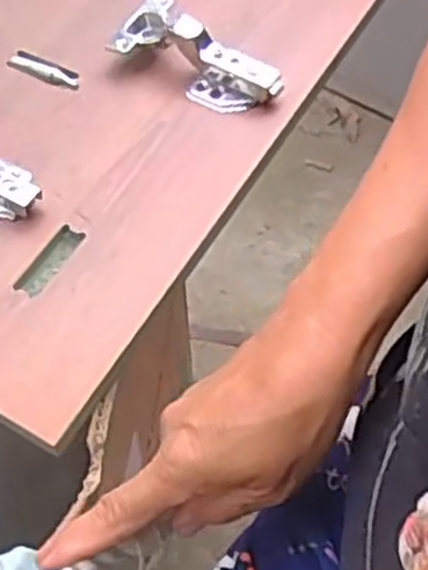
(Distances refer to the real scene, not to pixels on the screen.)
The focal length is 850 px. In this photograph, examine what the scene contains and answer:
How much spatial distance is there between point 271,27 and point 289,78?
0.197 feet

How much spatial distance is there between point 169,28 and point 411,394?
14.66 inches

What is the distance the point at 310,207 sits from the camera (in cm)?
125.6

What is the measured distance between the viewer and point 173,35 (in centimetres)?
57.0

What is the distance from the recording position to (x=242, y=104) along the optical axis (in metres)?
0.573

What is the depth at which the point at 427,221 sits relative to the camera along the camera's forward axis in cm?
36.2

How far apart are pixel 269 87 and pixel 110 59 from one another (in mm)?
112

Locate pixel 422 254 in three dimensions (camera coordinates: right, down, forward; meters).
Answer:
(0.086, -0.013, 0.360)

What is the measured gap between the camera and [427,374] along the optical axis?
0.903 ft

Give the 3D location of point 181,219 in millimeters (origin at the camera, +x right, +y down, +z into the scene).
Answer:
(-20, -40, 521)

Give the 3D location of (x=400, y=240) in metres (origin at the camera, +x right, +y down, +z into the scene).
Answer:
(0.077, -0.019, 0.363)

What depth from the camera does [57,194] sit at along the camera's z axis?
1.744 ft

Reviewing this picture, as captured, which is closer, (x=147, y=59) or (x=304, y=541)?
(x=304, y=541)

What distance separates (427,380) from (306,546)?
16.6cm

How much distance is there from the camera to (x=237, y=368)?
1.227 feet

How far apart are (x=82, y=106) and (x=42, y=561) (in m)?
0.310

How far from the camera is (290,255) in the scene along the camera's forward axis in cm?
121.1

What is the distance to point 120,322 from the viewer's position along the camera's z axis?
0.483m

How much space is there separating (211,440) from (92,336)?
0.453 ft
